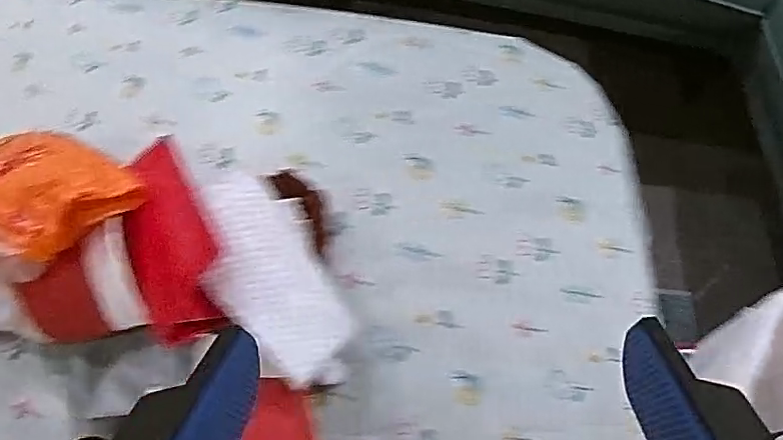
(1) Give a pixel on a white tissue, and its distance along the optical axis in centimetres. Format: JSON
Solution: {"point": [285, 284], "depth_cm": 26.2}
